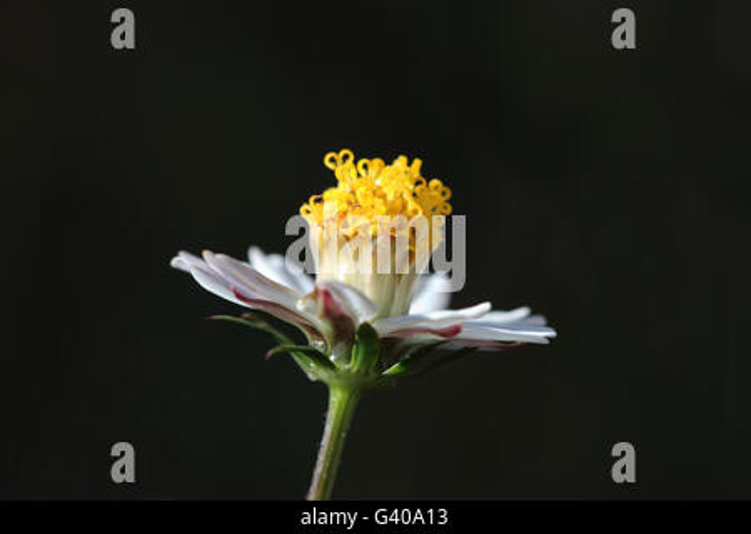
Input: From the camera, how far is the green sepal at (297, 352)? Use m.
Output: 0.099 m
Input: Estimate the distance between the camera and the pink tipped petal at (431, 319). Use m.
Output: 0.097 m
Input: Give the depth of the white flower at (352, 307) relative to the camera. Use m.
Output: 0.099 m
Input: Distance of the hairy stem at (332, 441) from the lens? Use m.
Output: 0.097 m
